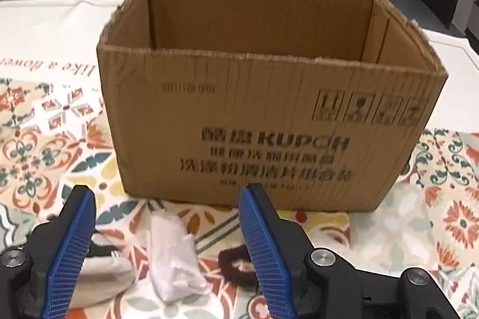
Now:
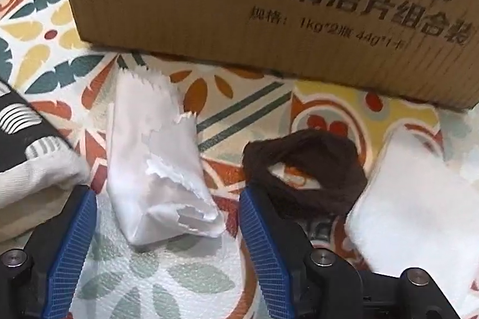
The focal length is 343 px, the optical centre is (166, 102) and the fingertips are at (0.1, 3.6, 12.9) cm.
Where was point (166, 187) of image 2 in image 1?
[180, 272]
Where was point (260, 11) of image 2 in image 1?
[225, 181]
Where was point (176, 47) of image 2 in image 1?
[181, 196]
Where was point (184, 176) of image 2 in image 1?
[189, 267]
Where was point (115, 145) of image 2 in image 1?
[153, 254]
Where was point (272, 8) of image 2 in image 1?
[231, 179]
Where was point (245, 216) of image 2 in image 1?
[219, 284]
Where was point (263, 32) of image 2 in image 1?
[228, 190]
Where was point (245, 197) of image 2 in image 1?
[221, 276]
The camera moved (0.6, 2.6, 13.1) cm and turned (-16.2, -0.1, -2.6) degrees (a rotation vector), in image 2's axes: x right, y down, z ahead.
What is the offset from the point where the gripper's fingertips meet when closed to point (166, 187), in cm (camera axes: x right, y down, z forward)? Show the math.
In image 1: (180, 272)
Lens distortion: too large to triangulate
Depth by eye ≈ 11.2 cm
Right of the camera = (x - centre x) · depth / focal length = (166 - 166) · 11.2 / 343 = 0.0 cm
Down from the camera = (y - centre y) · depth / focal length = (187 - 102) · 11.2 / 343 = 2.8 cm
Offset = (right, down, depth) - fingertips = (0.0, 2.8, 11.2) - (0.1, 3.6, 12.9) = (-0.1, -0.8, -1.7) cm
If I closed now, would that point be between the fingertips? maybe
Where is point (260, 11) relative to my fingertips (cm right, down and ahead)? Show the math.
In image 1: (225, 181)
Lens distortion: too large to triangulate
Depth by eye ≈ 13.1 cm
Right of the camera ≈ 3.8 cm
Down from the camera ≈ -3.7 cm
Offset = (right, down, depth) - fingertips = (3.8, -3.7, 13.1) - (0.1, 3.6, 12.9) = (3.7, -7.3, 0.2) cm
If I closed now, would that point be between the fingertips? no
